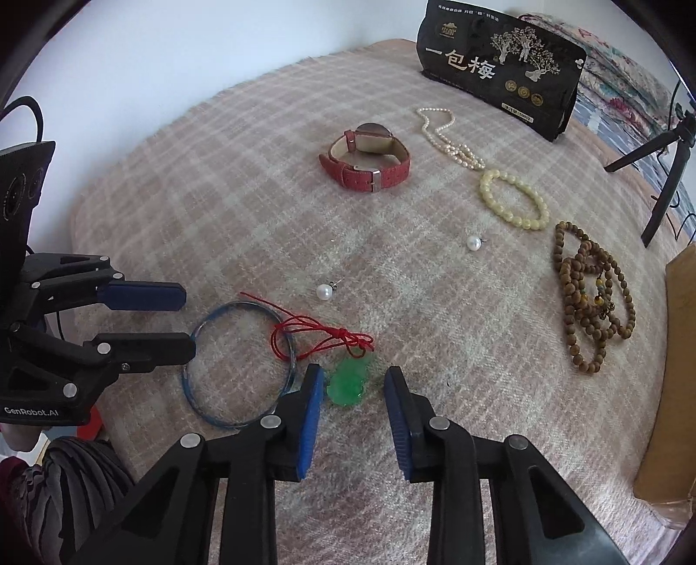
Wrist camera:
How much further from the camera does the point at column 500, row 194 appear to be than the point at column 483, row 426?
Approximately 61 millimeters
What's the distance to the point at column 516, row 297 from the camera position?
Approximately 133 millimeters
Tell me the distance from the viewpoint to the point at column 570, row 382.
Approximately 109 millimeters
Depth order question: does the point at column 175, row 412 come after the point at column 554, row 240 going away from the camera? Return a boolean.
False
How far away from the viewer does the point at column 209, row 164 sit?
Approximately 203 millimeters
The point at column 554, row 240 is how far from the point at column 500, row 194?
Approximately 53 millimeters
